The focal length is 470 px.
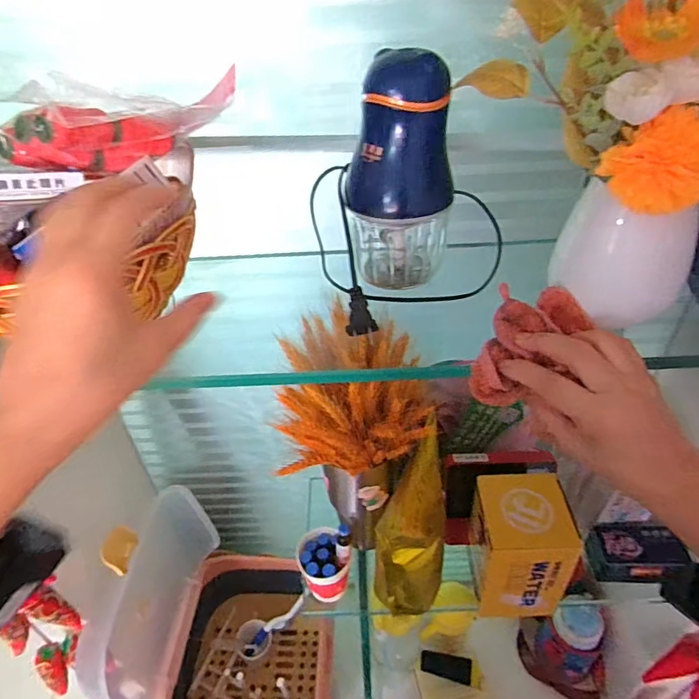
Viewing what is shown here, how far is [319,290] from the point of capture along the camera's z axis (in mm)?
550

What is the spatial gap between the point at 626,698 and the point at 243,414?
0.79 metres

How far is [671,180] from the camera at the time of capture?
30.2 cm

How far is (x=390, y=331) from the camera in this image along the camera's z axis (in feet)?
1.89

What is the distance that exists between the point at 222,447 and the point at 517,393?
1.867 ft

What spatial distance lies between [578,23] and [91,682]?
0.79m

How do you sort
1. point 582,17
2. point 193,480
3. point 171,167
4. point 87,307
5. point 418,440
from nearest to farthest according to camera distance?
1. point 87,307
2. point 582,17
3. point 171,167
4. point 418,440
5. point 193,480

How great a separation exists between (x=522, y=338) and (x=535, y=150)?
268 millimetres

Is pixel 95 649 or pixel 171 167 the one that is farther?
pixel 95 649

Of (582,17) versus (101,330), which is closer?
(101,330)

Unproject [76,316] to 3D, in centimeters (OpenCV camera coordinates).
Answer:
(-12.6, -1.6, 21.7)

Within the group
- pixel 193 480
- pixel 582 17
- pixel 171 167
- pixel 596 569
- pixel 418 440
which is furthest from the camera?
pixel 193 480

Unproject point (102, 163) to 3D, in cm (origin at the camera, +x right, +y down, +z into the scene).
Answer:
(-20.6, -15.6, 39.0)

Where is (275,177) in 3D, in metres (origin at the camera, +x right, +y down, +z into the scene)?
(-0.077, -0.179, 0.491)

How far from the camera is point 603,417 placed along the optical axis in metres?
0.31

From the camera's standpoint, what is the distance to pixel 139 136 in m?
0.38

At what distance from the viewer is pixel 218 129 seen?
1.656ft

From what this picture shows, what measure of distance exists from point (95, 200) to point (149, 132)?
17.9cm

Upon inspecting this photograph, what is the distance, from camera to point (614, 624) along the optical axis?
0.79 meters

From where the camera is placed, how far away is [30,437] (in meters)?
0.21

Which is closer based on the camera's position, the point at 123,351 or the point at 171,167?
the point at 123,351

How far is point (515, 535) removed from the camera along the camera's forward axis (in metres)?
0.54

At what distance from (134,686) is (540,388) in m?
0.78
